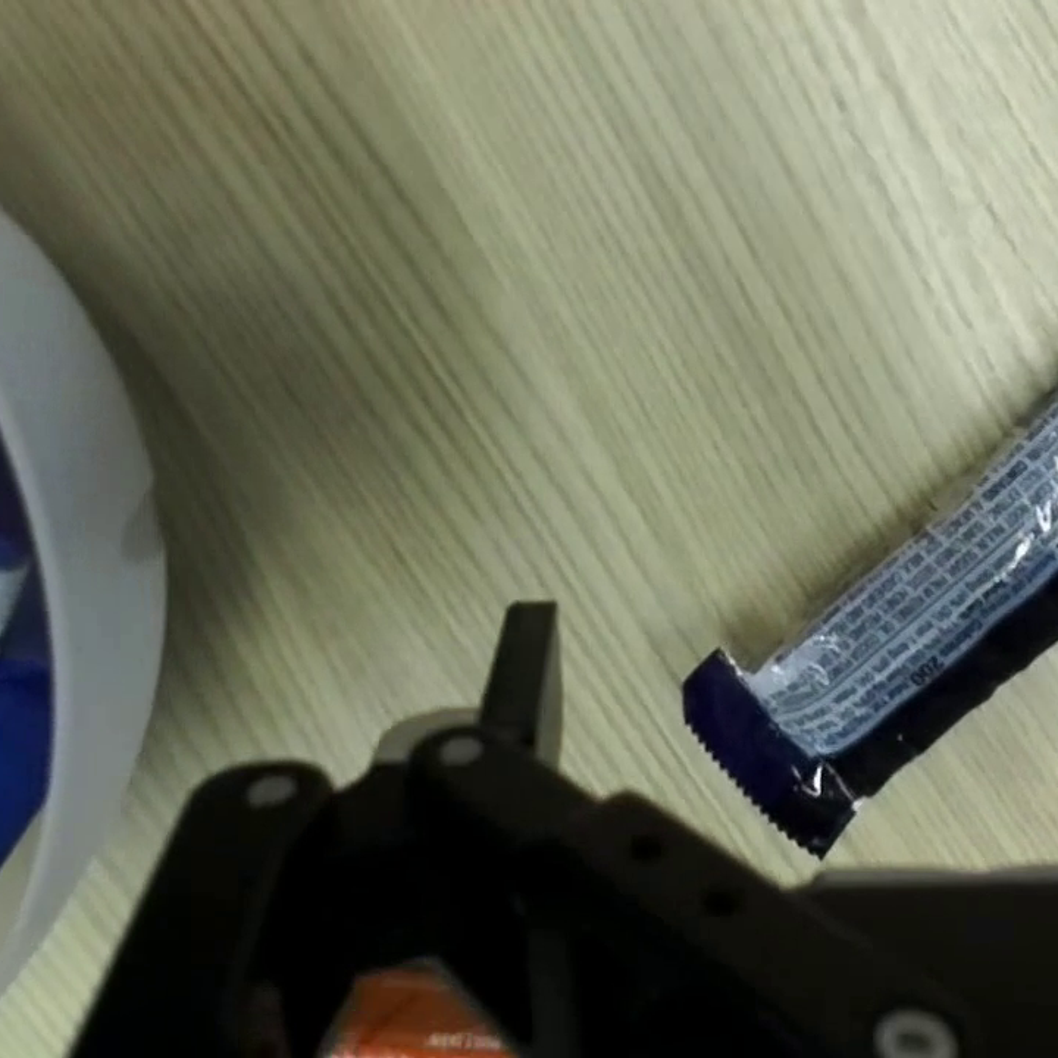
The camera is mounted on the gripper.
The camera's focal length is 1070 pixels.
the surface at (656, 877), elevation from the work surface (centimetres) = 14.4
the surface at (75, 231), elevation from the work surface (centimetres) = 0.0
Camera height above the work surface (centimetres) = 22.1
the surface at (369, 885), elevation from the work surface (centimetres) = 12.4
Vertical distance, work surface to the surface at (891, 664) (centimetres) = 2.1
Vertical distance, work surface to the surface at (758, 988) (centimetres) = 15.6
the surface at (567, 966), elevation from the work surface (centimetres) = 13.7
